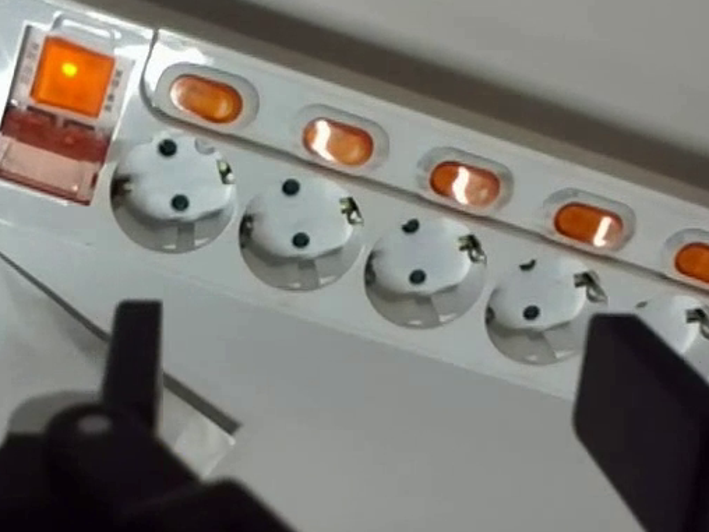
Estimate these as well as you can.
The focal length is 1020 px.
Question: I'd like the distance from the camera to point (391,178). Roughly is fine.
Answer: 0.32 m from the camera.

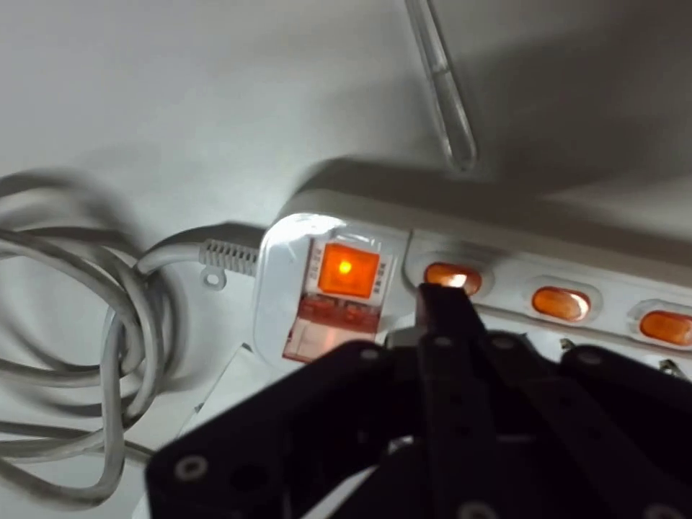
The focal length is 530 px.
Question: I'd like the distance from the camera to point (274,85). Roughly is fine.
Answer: 0.22 m from the camera.

